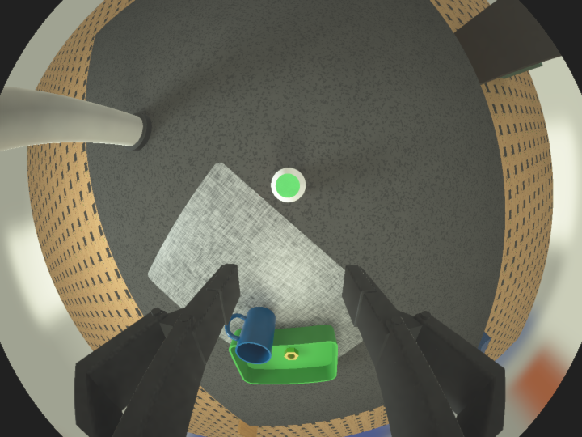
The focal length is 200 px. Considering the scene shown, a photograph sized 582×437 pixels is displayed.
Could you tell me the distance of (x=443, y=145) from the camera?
32.5cm

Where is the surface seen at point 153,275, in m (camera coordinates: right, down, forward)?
(-0.343, 0.142, 0.394)

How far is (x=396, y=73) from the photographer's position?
0.297m

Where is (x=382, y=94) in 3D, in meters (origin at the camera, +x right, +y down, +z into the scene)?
(0.184, -0.249, 0.310)

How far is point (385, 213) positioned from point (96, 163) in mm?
743

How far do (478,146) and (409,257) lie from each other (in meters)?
0.355

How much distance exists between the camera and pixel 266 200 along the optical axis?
35.6cm

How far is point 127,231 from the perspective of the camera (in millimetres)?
375

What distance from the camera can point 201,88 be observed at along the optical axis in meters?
0.312

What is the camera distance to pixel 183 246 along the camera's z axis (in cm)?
37.6

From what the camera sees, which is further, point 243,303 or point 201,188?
point 243,303

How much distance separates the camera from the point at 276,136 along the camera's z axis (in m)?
0.333

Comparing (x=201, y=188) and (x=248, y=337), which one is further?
(x=201, y=188)

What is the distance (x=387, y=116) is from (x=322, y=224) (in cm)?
25.3

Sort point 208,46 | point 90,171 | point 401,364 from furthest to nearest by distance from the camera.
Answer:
point 90,171 > point 208,46 > point 401,364

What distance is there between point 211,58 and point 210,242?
0.396 metres

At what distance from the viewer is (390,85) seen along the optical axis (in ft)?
0.999
